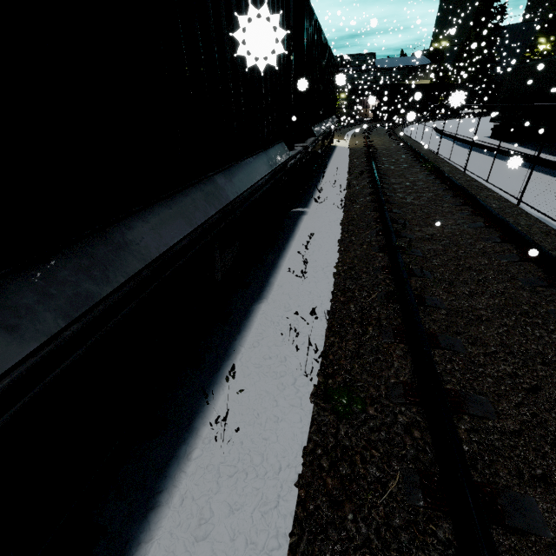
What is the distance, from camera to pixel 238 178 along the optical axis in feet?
9.29

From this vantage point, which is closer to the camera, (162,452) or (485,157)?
(162,452)

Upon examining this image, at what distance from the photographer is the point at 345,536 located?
1.68m

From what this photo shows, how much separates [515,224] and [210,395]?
257 inches

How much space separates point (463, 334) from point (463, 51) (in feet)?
219

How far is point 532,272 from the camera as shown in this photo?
13.2 ft

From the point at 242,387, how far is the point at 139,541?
3.81ft

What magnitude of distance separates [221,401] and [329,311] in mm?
1774

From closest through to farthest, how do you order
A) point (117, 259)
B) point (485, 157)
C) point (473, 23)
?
point (117, 259), point (485, 157), point (473, 23)

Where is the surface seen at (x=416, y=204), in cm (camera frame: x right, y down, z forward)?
(345, -183, 692)

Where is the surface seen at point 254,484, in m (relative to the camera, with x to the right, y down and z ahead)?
(-0.16, 1.43, 1.92)

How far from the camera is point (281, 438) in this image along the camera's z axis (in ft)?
7.28

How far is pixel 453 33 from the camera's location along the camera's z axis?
5098mm

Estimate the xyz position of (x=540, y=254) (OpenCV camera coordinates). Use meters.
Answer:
(3.94, -0.36, 4.17)

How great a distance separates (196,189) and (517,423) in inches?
123

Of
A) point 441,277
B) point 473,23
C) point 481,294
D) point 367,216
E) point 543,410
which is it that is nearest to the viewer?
point 543,410

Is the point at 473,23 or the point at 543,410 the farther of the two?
the point at 473,23

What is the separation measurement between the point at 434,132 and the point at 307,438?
3049cm

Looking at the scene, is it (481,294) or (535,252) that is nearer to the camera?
(481,294)

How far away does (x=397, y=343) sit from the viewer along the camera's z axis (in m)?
2.93

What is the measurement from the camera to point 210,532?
1683 millimetres

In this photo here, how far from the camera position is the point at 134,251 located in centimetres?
150

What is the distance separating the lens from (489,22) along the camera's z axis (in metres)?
52.4
